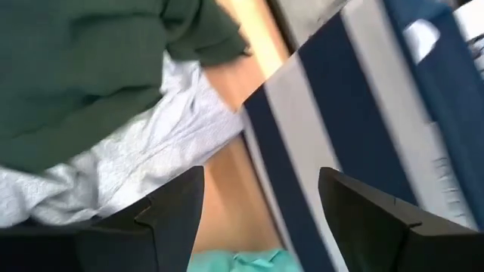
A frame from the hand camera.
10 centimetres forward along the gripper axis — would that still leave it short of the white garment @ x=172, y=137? Yep
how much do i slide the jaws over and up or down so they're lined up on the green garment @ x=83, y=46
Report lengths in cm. Left 14.8 centimetres, up 5.5 centimetres
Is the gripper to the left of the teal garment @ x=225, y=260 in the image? Nope
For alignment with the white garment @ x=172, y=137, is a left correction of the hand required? Yep
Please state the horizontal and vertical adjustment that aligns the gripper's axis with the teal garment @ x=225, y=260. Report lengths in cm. Left 2.8 centimetres, down 17.2 centimetres
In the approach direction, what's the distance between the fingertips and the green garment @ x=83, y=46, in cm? 13.1 centimetres
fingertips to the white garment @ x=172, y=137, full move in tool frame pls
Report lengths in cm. Left 9.1 centimetres, down 4.6 centimetres, forward 17.2 centimetres
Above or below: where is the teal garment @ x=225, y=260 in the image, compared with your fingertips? Below
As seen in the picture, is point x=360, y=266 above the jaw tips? Nope
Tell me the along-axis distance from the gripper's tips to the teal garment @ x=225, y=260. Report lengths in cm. 11.4 centimetres
